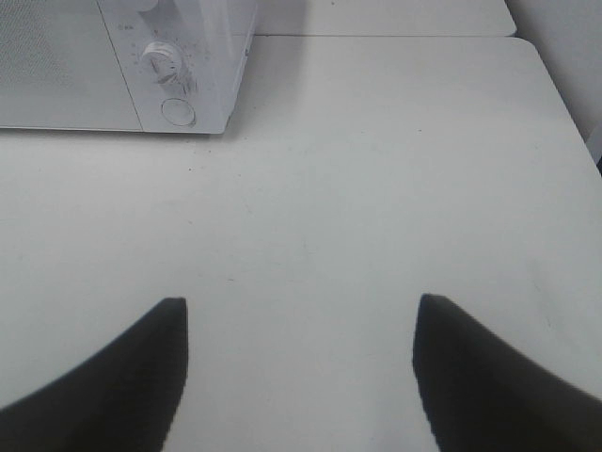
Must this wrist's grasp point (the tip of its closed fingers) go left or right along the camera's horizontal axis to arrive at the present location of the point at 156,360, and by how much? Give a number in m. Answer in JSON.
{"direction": "left", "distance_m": 0.029}

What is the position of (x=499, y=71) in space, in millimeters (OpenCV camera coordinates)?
(263, -180, 626)

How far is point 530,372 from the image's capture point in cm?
8.3

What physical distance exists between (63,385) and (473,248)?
0.409 m

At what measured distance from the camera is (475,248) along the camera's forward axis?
0.435m

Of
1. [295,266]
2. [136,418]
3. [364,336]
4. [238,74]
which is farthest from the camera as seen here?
[238,74]

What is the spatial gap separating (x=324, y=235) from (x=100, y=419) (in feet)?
1.253

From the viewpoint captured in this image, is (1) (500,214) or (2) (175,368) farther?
(1) (500,214)

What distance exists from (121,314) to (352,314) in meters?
0.194

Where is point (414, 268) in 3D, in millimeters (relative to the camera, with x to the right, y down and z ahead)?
(102, 55, 421)

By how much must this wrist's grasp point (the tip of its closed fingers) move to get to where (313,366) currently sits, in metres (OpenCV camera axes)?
(0.010, 0.091, 0.242)

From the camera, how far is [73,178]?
1.676ft

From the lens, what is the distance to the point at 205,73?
0.470 metres

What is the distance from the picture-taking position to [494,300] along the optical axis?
15.65 inches

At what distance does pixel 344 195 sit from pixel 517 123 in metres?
0.236

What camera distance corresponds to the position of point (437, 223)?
45.6cm

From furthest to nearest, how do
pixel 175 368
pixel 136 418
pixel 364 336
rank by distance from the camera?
pixel 364 336
pixel 175 368
pixel 136 418

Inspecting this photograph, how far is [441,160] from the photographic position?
51.5 centimetres

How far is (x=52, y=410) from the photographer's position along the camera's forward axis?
70 mm

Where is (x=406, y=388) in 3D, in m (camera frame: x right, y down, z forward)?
(0.079, 0.134, 0.350)

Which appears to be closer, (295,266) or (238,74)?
(295,266)

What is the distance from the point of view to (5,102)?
0.516 meters

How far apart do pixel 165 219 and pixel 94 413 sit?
41.2 cm

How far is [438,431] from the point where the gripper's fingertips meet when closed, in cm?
3.9

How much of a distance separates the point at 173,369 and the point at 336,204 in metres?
0.375

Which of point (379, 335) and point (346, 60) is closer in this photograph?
point (379, 335)

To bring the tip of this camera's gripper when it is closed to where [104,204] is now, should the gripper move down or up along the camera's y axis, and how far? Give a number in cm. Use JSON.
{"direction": "up", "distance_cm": 3.4}
